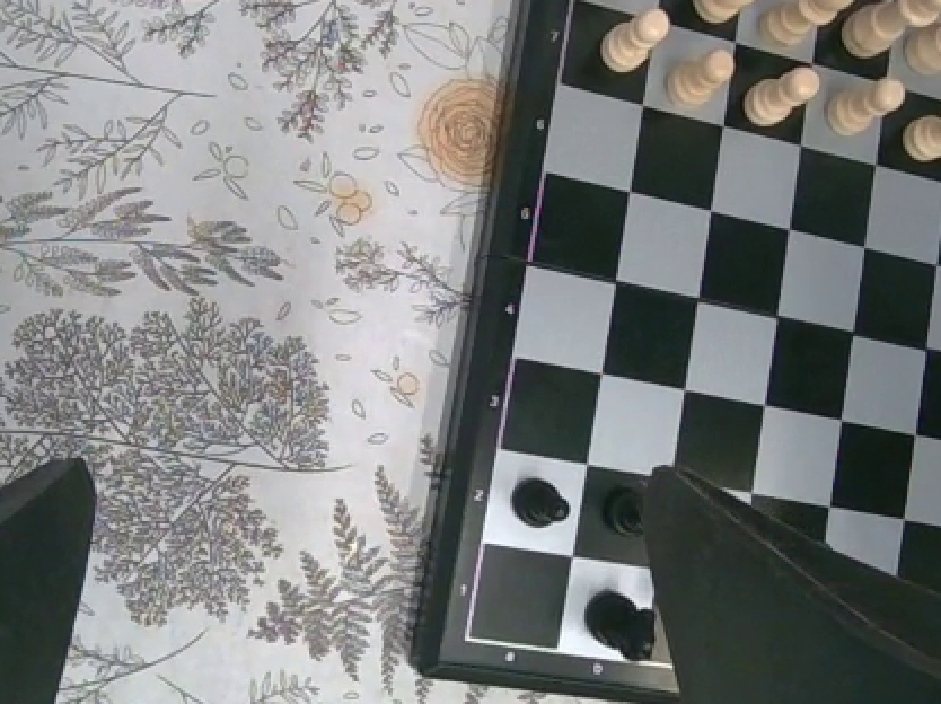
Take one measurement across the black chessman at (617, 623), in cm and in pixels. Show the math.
Physical size ≈ 2.5 cm
Edges: (586, 608), (653, 641)
Size in the image = √((653 - 586)² + (641 - 608)²) = 75 px
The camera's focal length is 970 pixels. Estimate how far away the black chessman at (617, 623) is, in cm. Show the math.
Depth = focal length · physical size / size in the image = 970 · 2.5 / 75 = 32.3 cm
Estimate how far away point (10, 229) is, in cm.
31.3
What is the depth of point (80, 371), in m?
0.315
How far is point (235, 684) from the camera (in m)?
0.321
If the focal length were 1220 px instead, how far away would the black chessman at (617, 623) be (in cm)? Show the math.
Depth = focal length · physical size / size in the image = 1220 · 2.5 / 75 = 40.7 cm
